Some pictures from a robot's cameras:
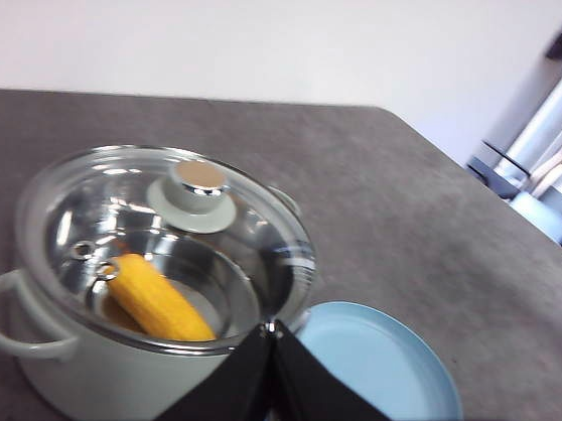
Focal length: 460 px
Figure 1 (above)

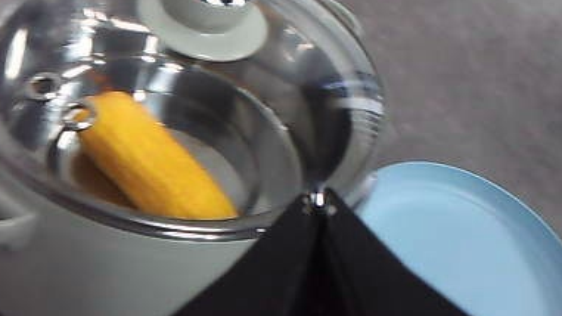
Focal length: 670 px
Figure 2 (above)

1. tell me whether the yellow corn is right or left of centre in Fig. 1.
left
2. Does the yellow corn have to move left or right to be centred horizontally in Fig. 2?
right
